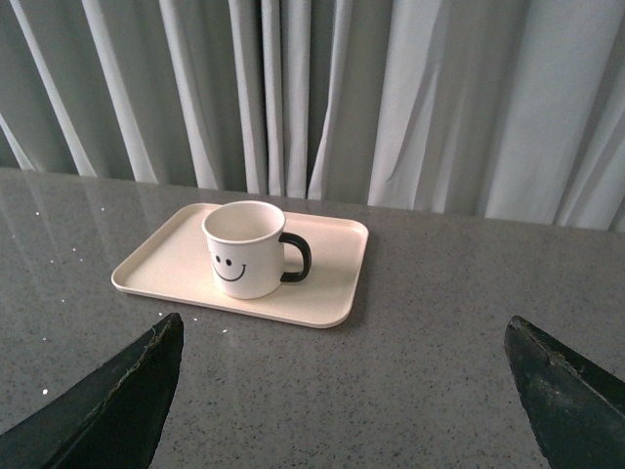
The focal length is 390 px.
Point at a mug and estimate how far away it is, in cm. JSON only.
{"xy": [237, 264], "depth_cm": 42.7}
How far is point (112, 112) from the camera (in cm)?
71.8
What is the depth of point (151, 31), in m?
0.623
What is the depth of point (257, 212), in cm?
48.8
